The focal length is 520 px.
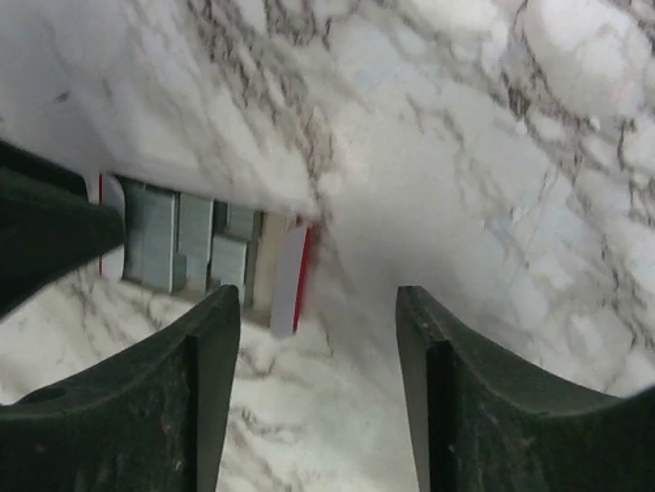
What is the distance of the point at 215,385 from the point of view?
0.408 ft

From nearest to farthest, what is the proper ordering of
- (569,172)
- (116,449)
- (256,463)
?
(116,449), (569,172), (256,463)

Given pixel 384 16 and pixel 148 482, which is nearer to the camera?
pixel 148 482

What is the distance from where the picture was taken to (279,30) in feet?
0.474

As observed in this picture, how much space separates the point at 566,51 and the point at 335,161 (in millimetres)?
67

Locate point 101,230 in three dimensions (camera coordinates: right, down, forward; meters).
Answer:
(-0.070, -0.005, 0.161)

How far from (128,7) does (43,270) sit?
0.084 m

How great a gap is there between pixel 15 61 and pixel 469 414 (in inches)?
7.42

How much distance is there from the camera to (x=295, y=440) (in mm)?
192

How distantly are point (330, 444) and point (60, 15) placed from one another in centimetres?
17.3

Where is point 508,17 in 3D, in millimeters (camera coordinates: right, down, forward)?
(45, -57, 124)

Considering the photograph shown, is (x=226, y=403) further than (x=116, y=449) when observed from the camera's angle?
Yes

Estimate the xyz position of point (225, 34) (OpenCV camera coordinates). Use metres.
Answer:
(-0.030, -0.063, 0.150)

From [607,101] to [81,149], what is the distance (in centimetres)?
16.7

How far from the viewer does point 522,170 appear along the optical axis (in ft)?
0.442

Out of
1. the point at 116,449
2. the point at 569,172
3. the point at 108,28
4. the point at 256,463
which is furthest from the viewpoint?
the point at 256,463

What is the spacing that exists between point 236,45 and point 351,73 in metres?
0.036

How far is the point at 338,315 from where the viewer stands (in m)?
0.168

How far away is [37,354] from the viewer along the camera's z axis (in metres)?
0.226

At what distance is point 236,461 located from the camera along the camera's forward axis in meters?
0.206

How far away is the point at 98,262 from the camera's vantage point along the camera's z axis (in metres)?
0.197

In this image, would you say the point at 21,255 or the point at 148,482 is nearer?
the point at 148,482

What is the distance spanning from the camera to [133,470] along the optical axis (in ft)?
0.247
